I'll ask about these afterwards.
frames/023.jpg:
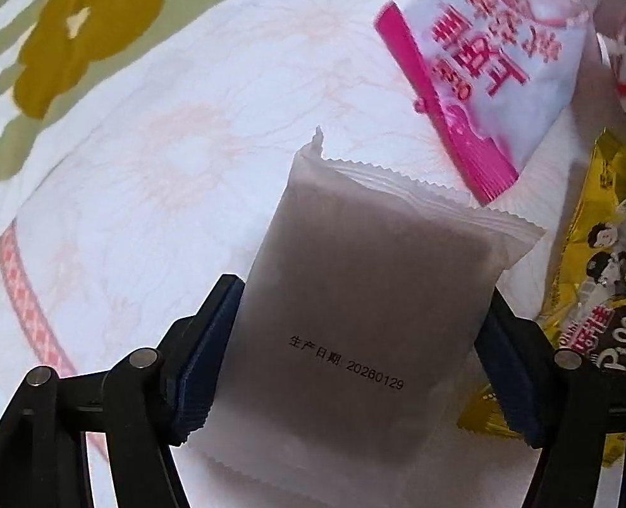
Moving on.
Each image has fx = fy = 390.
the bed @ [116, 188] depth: 0.167 m.
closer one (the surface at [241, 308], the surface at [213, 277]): The surface at [241, 308].
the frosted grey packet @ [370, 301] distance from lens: 0.098 m.
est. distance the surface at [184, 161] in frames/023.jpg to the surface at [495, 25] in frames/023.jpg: 0.156 m.
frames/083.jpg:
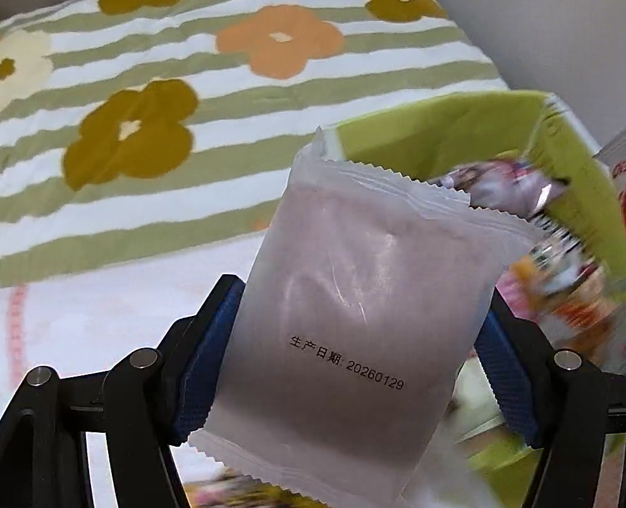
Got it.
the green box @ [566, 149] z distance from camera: 0.328 m.
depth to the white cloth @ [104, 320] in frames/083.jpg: 0.333 m.
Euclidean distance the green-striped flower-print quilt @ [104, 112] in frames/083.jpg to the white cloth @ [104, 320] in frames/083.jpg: 0.537 m.
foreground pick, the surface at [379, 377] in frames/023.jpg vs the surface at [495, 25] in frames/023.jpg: The surface at [379, 377] in frames/023.jpg.
